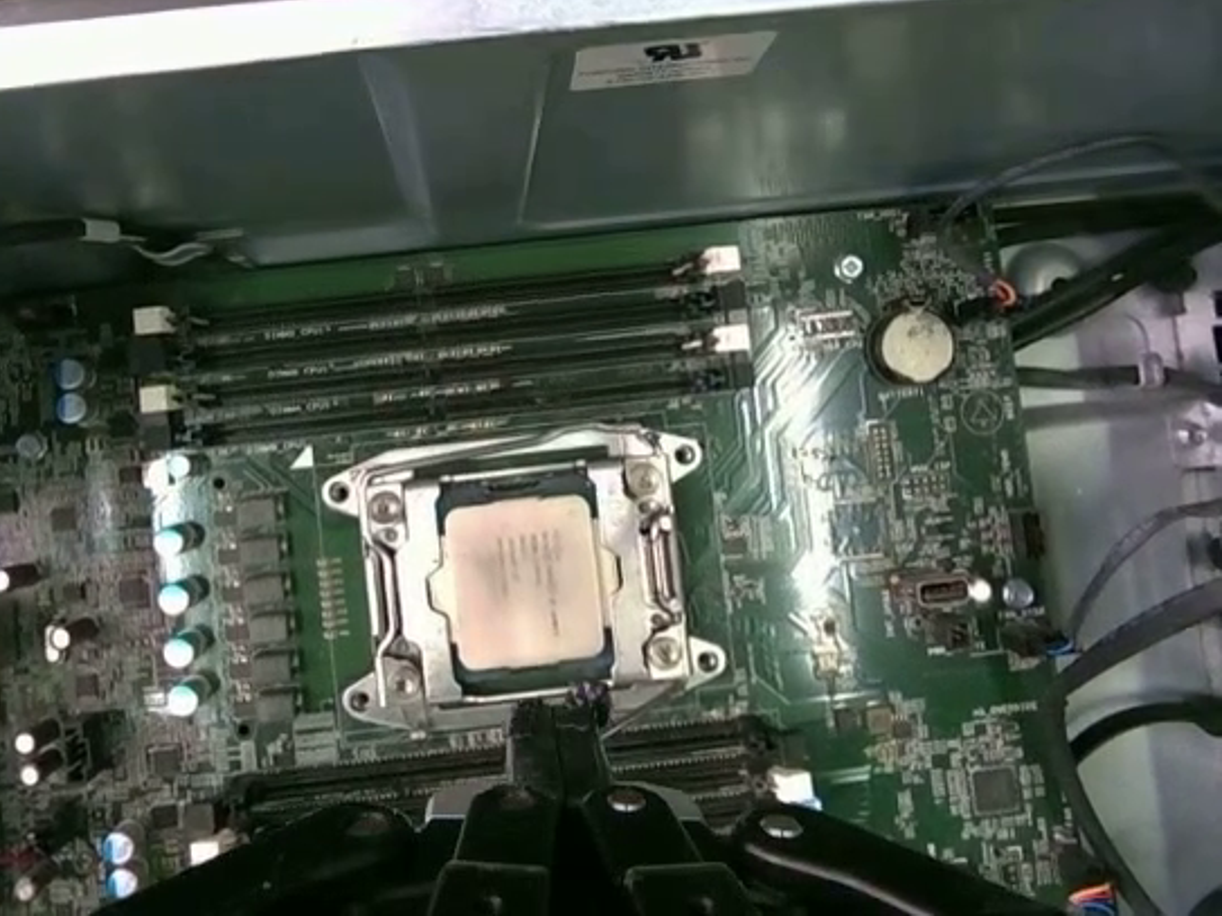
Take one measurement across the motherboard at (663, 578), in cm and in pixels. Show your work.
True size ≈ 28.2 cm
Endpoints: (16, 634), (1043, 546)
Size in the image = √((1043 - 16)² + (634 - 546)²) = 1031 px
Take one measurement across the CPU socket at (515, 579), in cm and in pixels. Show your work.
True size ≈ 8.3 cm
Endpoints: (369, 595), (678, 563)
Size in the image = √((678 - 369)² + (595 - 563)²) = 311 px
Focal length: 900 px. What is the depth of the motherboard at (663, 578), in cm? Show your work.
Distance from the camera = focal length · true size / size in the image = 900 · 28.2 / 1031 = 24.6 cm
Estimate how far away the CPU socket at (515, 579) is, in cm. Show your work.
Distance from the camera = focal length · true size / size in the image = 900 · 8.3 / 311 = 24.0 cm
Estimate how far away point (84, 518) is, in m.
0.242
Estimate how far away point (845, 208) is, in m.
0.252
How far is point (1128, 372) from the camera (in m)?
0.264
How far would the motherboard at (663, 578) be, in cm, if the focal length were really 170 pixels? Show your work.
Distance from the camera = focal length · true size / size in the image = 170 · 28.2 / 1031 = 4.6 cm
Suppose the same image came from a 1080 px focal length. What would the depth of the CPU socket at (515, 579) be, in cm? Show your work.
Distance from the camera = focal length · true size / size in the image = 1080 · 8.3 / 311 = 28.8 cm
